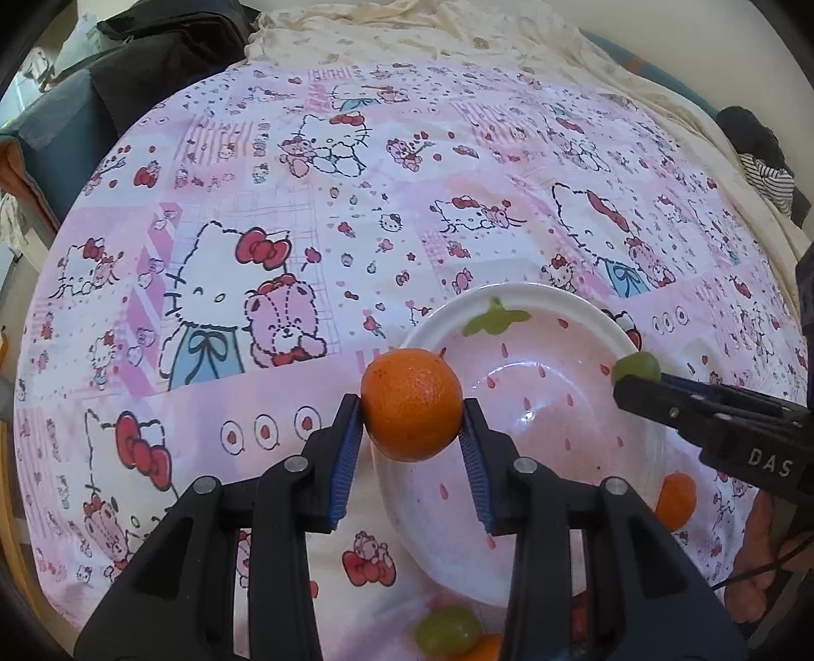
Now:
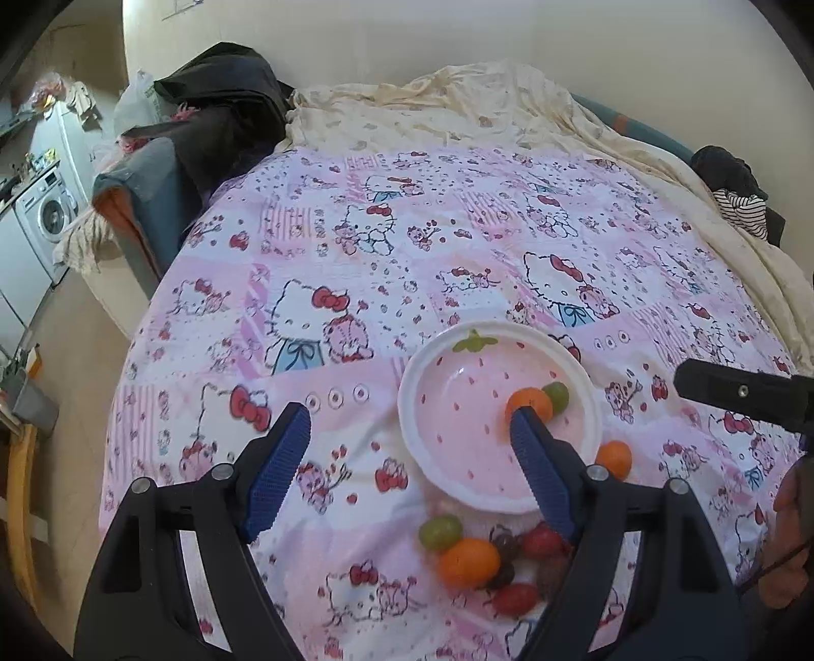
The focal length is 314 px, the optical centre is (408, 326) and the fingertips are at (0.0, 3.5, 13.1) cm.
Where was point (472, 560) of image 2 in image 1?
out of view
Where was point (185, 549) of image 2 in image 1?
out of view
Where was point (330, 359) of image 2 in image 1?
[253, 361]
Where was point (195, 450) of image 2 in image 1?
[96, 508]
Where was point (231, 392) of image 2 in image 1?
[115, 424]
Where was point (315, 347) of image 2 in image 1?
[228, 339]
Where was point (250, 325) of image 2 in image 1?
[141, 303]
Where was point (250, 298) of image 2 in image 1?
[146, 258]
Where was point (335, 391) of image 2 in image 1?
[264, 419]
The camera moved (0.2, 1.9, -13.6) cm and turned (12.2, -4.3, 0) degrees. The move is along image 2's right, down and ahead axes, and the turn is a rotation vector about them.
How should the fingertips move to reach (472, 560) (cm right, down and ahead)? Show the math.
In image 1: out of view, so can't triangulate
Estimated depth ≈ 16.5 cm
Right of the camera ≈ 4.3 cm
Down from the camera ≈ 15.8 cm
Offset = (right, down, depth) − fingertips = (4.3, 15.8, 16.5) − (0.0, 3.5, 13.1) = (4.3, 12.3, 3.4) cm
Is that point where the fingertips would close? no
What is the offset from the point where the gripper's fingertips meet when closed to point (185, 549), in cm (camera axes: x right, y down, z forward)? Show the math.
In image 1: out of view, so can't triangulate
Estimated depth ≈ 14.8 cm
Right of the camera ≈ -17.4 cm
Down from the camera ≈ 17.4 cm
Offset = (right, down, depth) − fingertips = (-17.4, 17.4, 14.8) − (0.0, 3.5, 13.1) = (-17.4, 13.9, 1.7) cm
Is that point where the fingertips would close? no
